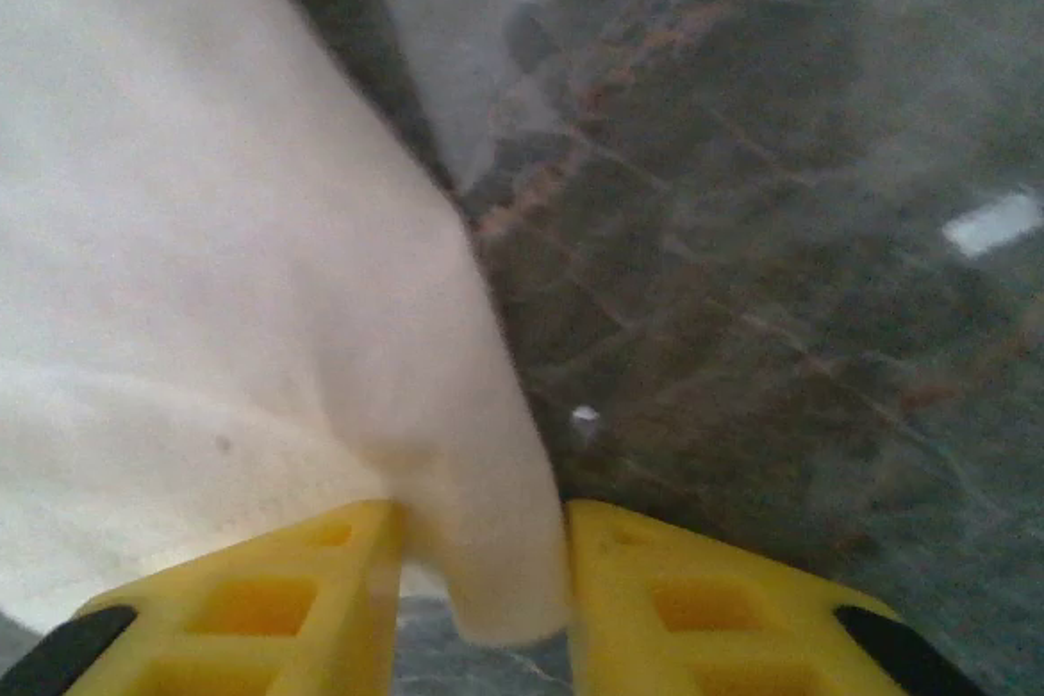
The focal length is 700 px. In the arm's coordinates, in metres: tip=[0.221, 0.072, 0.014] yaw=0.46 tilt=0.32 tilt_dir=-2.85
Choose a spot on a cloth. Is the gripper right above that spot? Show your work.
Cloth: at (200, 323)
Going straight down, the gripper lands at: (483, 531)
Error right in the picture ≈ -0.036 m
Error up in the picture ≈ 0.029 m
Picture right, in the arm's axes = (cos(yaw), sin(yaw)) = (cos(0.46), sin(0.46)) = (0.896, 0.444)
Picture up, in the arm's axes = (-sin(yaw), cos(yaw)) = (-0.444, 0.896)
Move = error right * picture right + error up * picture up = -0.036 * (0.896, 0.444) + 0.029 * (-0.444, 0.896) = (-0.045, 0.010) m
New position = tip + move = (0.221, 0.072) + (-0.045, 0.010) = (0.176, 0.082) m
Length of the move = sqrt((-0.045)^2 + 0.010^2) = 0.046 m
Lined up (within 0.02 m)? 0.046 >= 0.02, so no
